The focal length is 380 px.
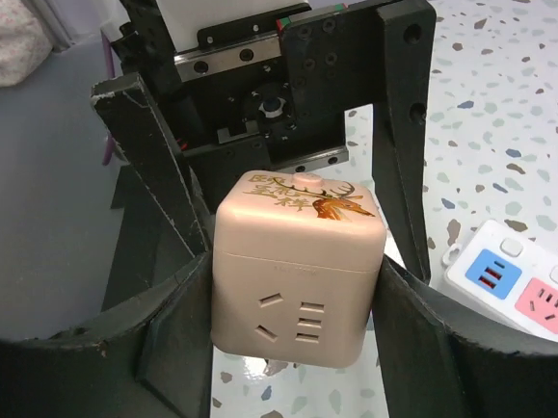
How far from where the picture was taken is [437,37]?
54.1cm

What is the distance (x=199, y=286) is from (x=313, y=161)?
120 millimetres

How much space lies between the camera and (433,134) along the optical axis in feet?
1.425

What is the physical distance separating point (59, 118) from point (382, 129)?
531 millimetres

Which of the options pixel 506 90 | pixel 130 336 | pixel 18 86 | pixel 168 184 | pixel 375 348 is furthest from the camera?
pixel 18 86

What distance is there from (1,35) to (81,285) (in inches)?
18.02

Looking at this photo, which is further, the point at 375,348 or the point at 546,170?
the point at 546,170

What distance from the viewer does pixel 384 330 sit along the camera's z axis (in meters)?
0.119

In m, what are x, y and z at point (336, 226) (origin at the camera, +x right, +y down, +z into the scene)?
(0.018, 0.005, 0.116)

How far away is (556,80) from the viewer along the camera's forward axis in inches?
17.85

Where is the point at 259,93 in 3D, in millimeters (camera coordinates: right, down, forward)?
(-9, -55, 184)

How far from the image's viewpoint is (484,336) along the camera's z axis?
67 millimetres

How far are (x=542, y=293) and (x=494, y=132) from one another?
0.211 metres

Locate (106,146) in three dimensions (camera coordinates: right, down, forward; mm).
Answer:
(-222, -80, 498)

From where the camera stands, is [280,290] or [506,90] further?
[506,90]

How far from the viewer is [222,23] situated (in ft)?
0.512

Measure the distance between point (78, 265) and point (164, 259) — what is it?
0.094 m

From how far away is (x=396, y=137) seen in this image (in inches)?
6.38

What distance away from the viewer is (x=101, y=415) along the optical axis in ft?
0.214

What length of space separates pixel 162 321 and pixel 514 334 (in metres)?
0.074

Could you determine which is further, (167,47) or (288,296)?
(167,47)

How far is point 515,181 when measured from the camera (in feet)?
1.246

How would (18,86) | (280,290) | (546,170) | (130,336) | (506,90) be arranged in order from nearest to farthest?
(130,336)
(280,290)
(546,170)
(506,90)
(18,86)
